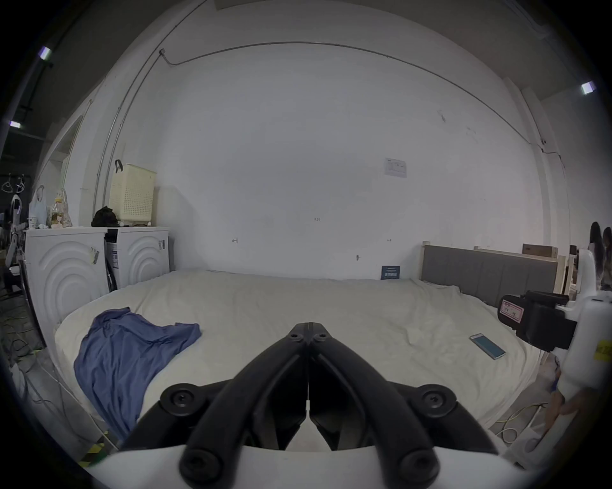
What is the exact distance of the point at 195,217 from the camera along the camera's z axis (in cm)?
137.2

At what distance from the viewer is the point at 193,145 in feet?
4.372

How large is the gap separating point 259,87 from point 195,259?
1755 mm

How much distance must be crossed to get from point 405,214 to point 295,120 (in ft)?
4.081

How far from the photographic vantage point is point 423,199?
137.8 cm

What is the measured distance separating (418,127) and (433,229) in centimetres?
104.1

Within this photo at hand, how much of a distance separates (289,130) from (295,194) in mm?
586

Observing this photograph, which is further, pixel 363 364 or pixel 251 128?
pixel 251 128

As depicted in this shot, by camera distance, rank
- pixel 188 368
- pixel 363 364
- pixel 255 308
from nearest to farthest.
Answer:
pixel 363 364 < pixel 188 368 < pixel 255 308

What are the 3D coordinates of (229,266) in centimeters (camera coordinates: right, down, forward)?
(-62.8, 17.6, 139.3)

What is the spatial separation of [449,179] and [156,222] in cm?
291.9

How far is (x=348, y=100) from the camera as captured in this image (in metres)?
1.325

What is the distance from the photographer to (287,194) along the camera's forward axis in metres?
1.372

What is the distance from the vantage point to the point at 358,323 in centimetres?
64.5

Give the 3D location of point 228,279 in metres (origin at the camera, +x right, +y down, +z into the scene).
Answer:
(-0.509, 0.229, 1.094)

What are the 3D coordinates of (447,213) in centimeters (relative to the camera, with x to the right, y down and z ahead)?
(135.6, -29.9, 138.5)

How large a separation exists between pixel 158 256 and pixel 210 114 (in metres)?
1.405

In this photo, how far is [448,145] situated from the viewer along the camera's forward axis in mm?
1346

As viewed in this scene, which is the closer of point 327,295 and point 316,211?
point 327,295

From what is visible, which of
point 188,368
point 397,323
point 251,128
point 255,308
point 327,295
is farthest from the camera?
point 251,128

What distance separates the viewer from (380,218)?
138.6 cm

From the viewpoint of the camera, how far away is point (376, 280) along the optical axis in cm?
130.6

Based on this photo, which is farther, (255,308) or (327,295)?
(327,295)
